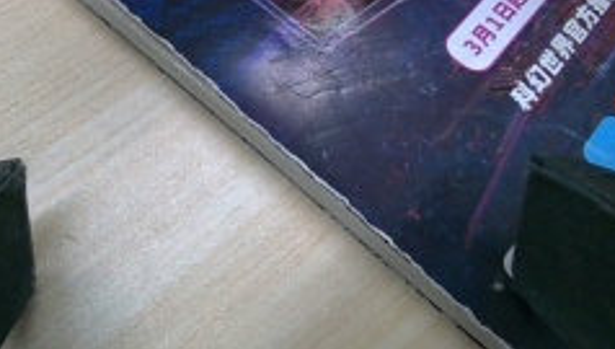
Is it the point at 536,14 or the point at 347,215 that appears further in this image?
the point at 536,14

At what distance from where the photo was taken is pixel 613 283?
0.076 metres

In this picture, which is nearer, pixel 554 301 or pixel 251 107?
pixel 554 301

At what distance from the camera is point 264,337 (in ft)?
0.337

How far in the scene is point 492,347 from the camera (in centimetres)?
10.7

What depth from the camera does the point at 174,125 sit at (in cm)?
11.4

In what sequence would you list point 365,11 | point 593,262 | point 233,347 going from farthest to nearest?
1. point 365,11
2. point 233,347
3. point 593,262

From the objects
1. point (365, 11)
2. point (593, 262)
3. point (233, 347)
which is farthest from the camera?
point (365, 11)

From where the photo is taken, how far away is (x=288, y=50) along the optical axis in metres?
0.117

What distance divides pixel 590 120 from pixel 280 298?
7.4cm

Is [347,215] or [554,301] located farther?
[347,215]

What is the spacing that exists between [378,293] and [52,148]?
70mm

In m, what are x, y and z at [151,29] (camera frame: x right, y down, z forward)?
(-0.033, -0.030, 0.112)

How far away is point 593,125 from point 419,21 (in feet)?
0.134

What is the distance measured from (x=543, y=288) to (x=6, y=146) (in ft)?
0.324

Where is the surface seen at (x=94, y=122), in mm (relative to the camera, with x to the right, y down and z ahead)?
(-44, -11, 111)

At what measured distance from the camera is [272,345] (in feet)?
0.337

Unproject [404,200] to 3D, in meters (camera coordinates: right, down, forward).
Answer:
(0.018, 0.005, 0.110)

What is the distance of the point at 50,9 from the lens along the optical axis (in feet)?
0.390

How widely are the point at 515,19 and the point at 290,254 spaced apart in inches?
2.88

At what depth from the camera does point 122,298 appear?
10.0cm

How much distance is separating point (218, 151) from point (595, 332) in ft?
0.229

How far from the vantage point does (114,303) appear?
9.9 centimetres
